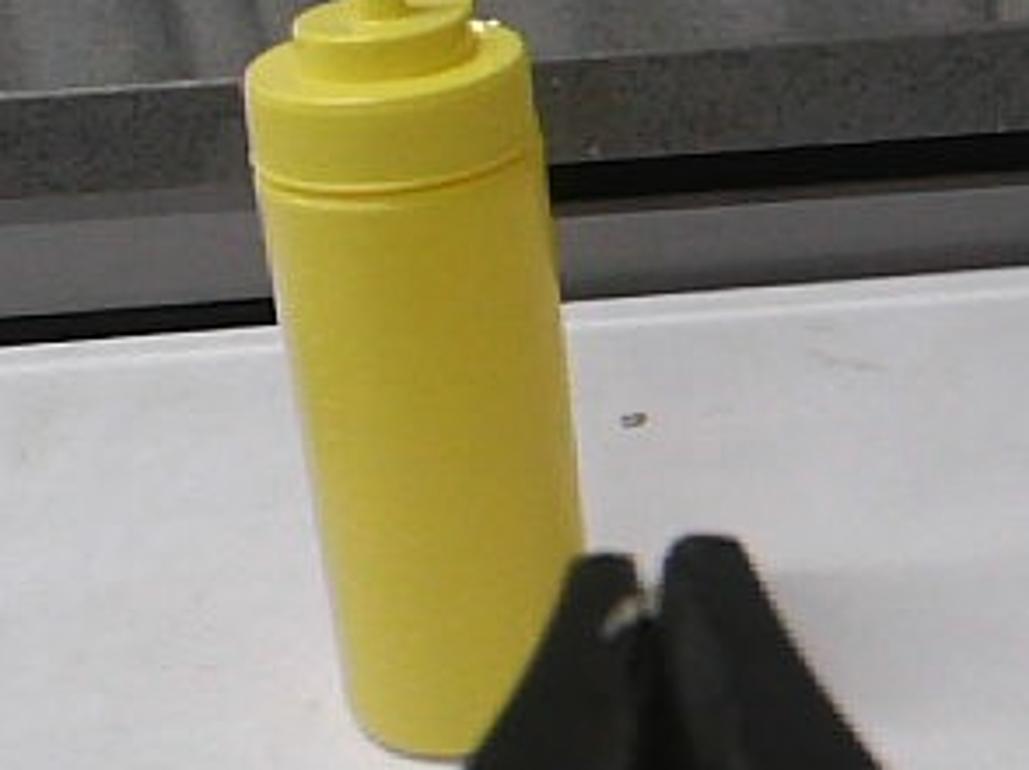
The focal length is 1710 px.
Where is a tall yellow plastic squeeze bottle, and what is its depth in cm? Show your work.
Location: (390, 120)
Opposite edges: (279, 291), (553, 249)
Span in pixels = √((553 − 279)² + (291 − 249)²) = 277 px
Physical span ≈ 5.8 cm
Depth = focal length × physical span ÷ span in pixels = 1710 × 5.8 ÷ 277 = 35.8 cm
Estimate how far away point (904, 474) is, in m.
0.483
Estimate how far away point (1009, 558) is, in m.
0.440
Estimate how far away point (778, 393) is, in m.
0.534
